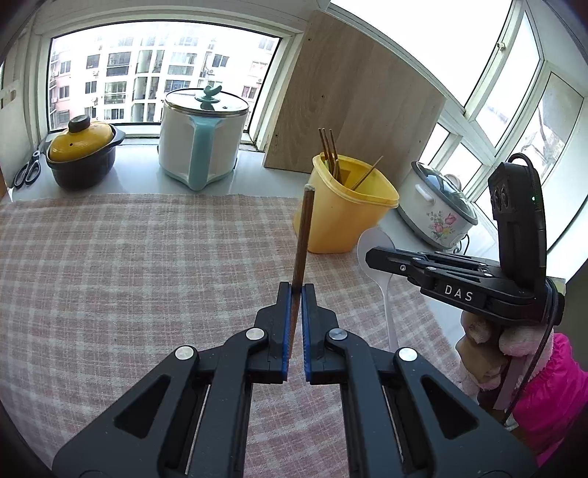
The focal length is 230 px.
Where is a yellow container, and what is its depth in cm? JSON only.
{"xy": [344, 213], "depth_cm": 31.6}
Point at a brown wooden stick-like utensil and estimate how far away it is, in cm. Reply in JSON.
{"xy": [372, 168], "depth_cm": 38.8}
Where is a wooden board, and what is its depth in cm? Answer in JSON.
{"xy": [350, 85], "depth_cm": 45.9}
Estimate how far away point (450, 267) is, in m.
0.14
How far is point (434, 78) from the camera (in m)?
0.59
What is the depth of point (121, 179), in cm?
33.6
